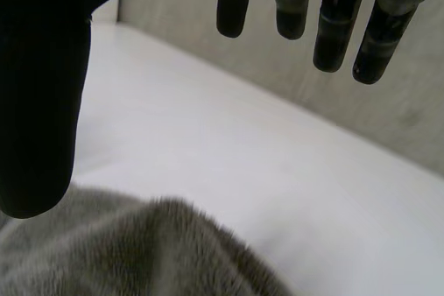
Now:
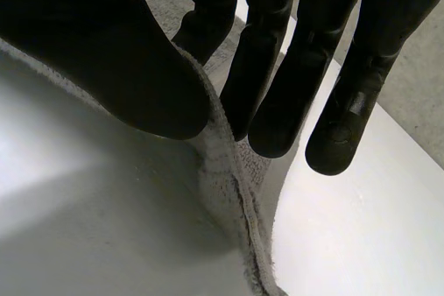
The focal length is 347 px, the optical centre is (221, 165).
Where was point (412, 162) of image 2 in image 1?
out of view
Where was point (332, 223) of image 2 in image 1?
out of view
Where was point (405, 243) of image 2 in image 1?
out of view
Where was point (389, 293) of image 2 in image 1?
out of view
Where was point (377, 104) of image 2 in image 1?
out of view
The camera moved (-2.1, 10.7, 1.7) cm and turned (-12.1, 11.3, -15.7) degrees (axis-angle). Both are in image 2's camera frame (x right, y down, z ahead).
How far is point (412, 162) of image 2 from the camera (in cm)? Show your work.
Same point in image 1: out of view, so can't triangulate
Depth ≈ 53.0 cm
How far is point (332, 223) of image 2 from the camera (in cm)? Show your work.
Same point in image 1: out of view, so can't triangulate
Depth ≈ 28.0 cm
